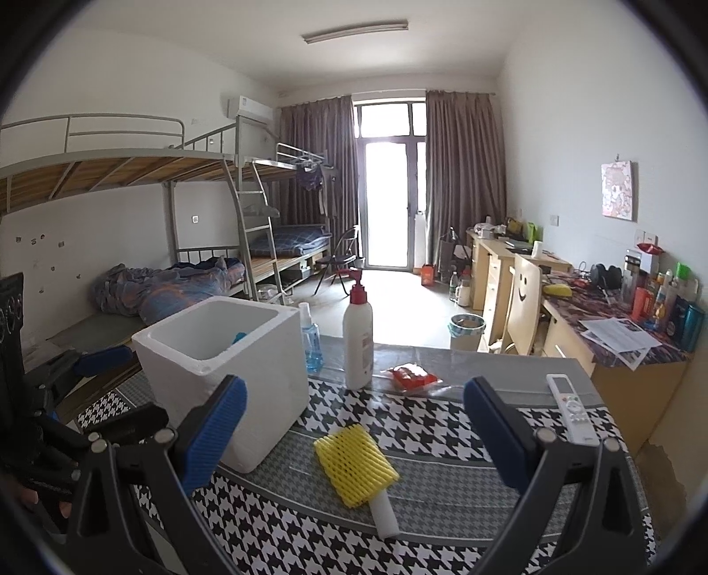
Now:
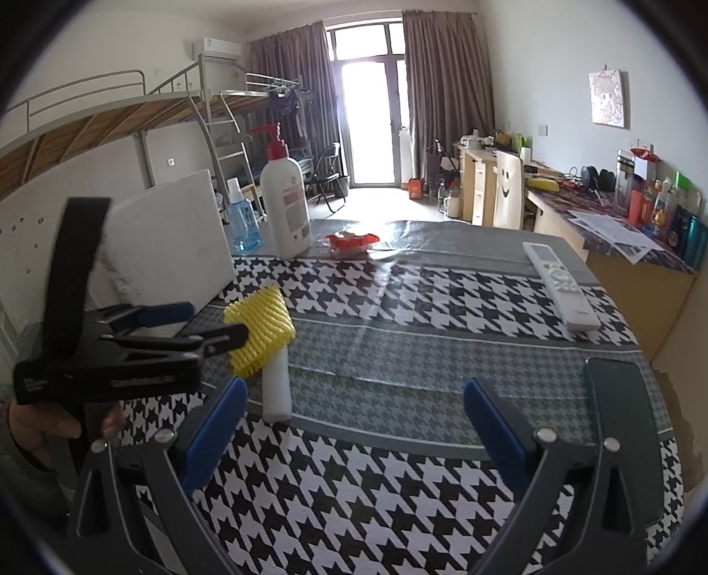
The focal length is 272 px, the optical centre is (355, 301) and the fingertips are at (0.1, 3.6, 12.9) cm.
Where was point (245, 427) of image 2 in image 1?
[362, 543]
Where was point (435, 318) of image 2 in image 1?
[486, 453]
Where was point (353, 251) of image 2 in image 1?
[417, 390]
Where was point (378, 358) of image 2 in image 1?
[450, 487]
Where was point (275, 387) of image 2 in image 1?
[383, 515]
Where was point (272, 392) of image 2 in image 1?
[382, 519]
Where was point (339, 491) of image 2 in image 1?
out of view
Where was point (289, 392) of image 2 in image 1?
[395, 517]
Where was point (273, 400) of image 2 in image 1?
[384, 525]
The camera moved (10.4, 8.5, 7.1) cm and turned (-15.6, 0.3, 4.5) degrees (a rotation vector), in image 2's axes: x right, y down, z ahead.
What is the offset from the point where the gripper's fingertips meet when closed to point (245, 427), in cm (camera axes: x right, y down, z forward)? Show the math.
In image 1: (362, 543)
Lens distortion: too large to triangulate
Depth by eye ≈ 17.6 cm
Right of the camera ≈ -8.2 cm
Down from the camera ≈ 9.4 cm
Offset = (right, down, depth) - fingertips = (-8.2, 9.4, 17.6) - (0.1, 3.6, 12.9) = (-8.3, 5.8, 4.7) cm
Is that point where the fingertips would close? no
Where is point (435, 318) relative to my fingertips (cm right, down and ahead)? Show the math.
In image 1: (486, 453)
Lens distortion: too large to triangulate
Depth by eye ≈ 25.6 cm
Right of the camera ≈ 7.8 cm
Down from the camera ≈ 1.6 cm
Offset = (right, down, depth) - fingertips = (7.8, 1.6, 25.6) - (0.1, 3.6, 12.9) = (7.7, -2.0, 12.7) cm
Is that point where the fingertips would close? no
